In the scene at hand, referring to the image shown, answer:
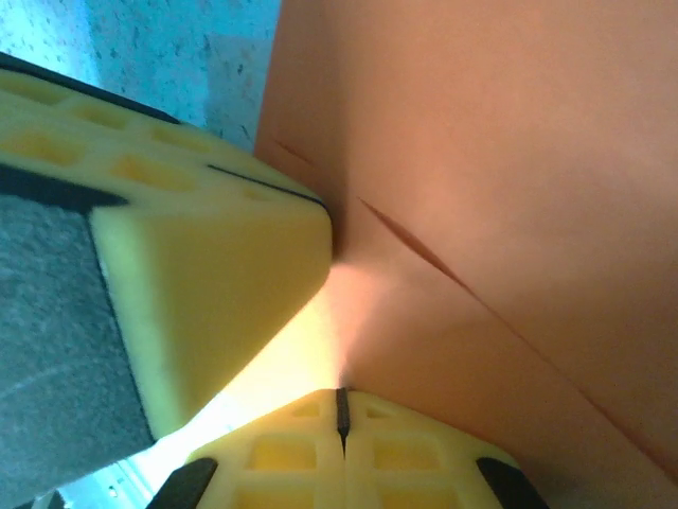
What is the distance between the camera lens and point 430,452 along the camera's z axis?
6.8cm

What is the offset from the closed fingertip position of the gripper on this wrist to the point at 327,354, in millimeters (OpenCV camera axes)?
(-4, -13, -1)

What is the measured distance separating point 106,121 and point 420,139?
1.91 inches

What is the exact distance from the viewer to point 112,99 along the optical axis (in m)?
0.075

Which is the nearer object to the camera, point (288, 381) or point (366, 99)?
point (366, 99)

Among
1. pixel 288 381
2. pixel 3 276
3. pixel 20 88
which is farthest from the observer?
pixel 288 381

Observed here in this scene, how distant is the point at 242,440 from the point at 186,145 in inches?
1.97

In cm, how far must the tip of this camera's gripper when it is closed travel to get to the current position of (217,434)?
8.0

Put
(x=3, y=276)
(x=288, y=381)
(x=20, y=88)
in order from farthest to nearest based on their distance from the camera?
(x=288, y=381) > (x=20, y=88) > (x=3, y=276)

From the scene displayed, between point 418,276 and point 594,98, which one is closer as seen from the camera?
point 594,98

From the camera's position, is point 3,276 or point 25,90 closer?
point 3,276

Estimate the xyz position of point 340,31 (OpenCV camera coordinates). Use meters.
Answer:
(0.000, -0.034, 0.062)

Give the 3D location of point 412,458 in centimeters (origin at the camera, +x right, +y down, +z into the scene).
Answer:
(1.2, 3.4, 7.0)

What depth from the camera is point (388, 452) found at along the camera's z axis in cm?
7.0

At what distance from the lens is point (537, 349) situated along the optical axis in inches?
2.36

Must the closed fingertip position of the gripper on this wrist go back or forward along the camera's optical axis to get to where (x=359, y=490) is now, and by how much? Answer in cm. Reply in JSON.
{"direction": "back", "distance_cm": 3.8}

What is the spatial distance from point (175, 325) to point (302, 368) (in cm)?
5.5

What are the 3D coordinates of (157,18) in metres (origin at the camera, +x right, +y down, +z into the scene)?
(-0.040, -0.053, 0.090)

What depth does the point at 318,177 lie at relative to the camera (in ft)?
0.249

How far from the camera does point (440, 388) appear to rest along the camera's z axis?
0.075 meters

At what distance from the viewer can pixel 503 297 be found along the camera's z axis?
0.061 meters

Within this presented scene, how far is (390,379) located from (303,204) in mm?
39

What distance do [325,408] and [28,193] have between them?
6.0 cm

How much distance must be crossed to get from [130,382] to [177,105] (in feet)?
0.226

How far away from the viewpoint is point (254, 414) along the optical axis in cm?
12.6

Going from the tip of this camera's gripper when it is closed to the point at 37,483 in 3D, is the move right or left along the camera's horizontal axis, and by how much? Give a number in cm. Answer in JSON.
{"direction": "left", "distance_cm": 4.1}

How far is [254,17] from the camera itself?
7.2 centimetres
